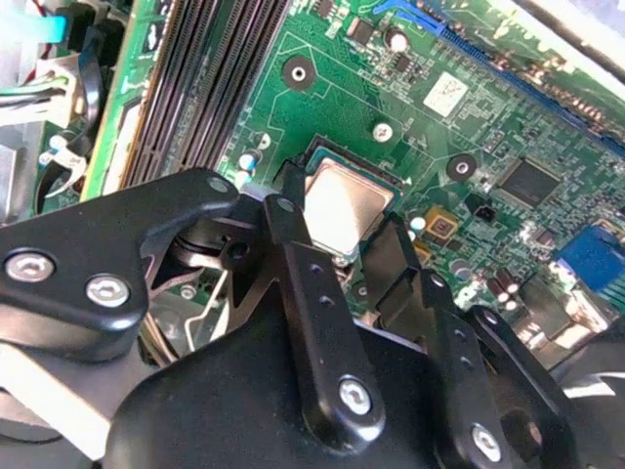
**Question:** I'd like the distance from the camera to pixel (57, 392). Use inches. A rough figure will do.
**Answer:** 2 inches

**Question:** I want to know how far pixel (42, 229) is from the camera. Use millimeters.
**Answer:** 69 millimeters

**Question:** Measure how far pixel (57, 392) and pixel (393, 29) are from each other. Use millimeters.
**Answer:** 135 millimeters

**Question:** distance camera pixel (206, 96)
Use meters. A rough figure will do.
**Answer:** 0.14 meters

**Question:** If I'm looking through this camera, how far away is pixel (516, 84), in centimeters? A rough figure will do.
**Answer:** 14 centimeters

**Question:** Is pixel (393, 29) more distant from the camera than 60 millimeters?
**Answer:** Yes

